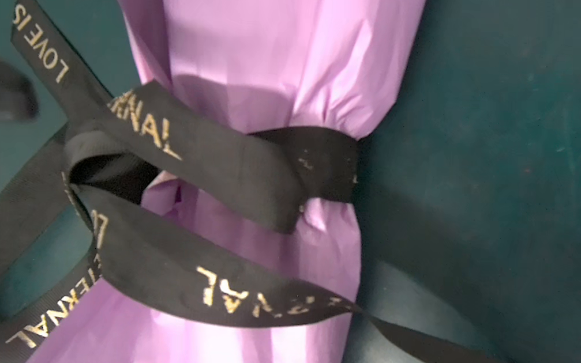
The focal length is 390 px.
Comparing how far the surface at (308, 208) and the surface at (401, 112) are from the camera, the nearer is the surface at (308, 208).
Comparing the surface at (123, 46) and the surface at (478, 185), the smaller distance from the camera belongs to the surface at (478, 185).
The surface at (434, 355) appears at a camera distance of 0.145 m.
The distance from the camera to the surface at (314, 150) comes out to 0.146 m.
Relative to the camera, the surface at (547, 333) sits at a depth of 0.131 m.
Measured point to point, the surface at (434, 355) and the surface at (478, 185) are 0.070 m apart.
